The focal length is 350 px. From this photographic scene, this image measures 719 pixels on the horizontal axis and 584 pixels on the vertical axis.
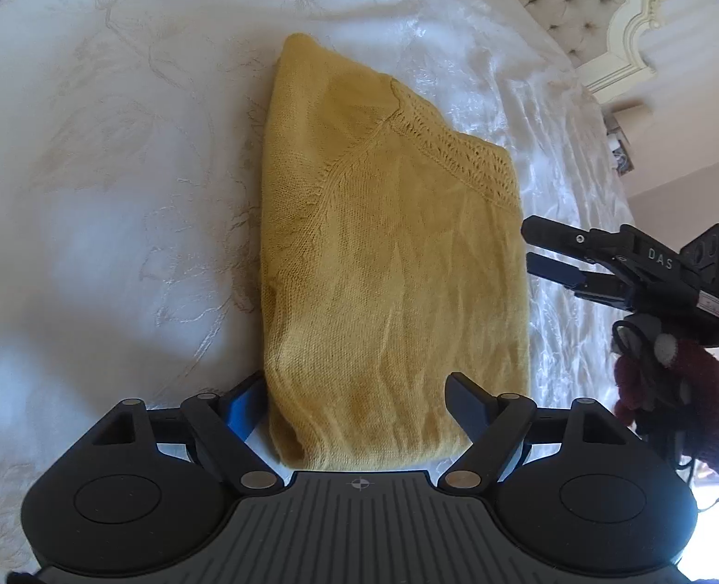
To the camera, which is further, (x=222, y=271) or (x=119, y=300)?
(x=222, y=271)

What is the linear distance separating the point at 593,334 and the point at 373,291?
16.78 inches

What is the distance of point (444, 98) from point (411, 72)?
4.3cm

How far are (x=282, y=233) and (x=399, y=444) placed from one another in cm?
11.3

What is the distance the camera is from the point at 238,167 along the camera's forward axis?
15.1 centimetres

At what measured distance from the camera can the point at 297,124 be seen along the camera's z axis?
6.40 inches

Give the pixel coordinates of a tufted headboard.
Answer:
[577,25]

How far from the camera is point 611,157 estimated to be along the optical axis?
0.97m

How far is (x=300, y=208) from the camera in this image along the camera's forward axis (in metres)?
0.15

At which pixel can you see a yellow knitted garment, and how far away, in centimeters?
(391, 277), 17.8 centimeters

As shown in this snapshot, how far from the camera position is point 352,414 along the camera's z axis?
14.7 centimetres

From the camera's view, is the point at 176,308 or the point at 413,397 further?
the point at 413,397

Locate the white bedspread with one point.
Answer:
[131, 197]

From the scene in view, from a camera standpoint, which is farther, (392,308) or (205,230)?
(392,308)

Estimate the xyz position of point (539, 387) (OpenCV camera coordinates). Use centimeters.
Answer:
(17.1, 9.1, 28.8)

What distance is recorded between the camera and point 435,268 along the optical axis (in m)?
0.20

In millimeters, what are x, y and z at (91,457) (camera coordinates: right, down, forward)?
(-60, 37, 53)

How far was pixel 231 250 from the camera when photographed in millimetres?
141

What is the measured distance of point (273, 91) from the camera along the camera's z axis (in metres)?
0.16

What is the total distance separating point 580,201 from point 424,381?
592 mm
